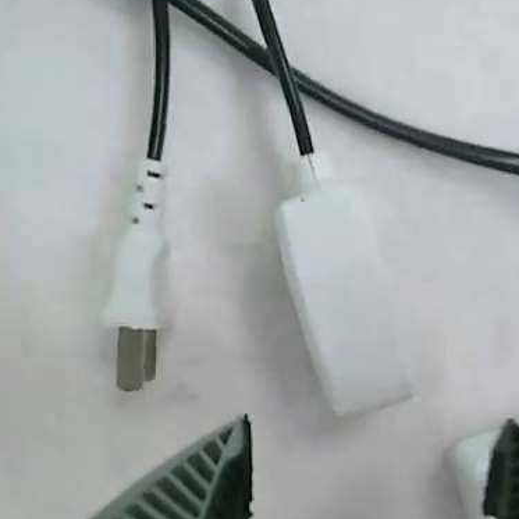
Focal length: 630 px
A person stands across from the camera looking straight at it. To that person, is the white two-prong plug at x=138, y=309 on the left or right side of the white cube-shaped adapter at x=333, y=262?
right
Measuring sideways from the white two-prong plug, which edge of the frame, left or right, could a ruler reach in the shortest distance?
left
